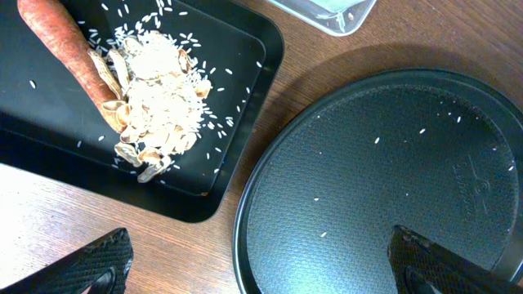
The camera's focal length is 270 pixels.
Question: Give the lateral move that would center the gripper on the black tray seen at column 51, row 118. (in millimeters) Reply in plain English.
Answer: The TCP must translate sideways to align with the black tray seen at column 51, row 118, by 193 millimeters to the left.

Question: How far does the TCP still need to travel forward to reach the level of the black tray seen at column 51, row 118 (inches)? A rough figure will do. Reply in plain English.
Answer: Measured along the approach axis, the fingertips are short of the black tray seen at column 51, row 118 by 6 inches.

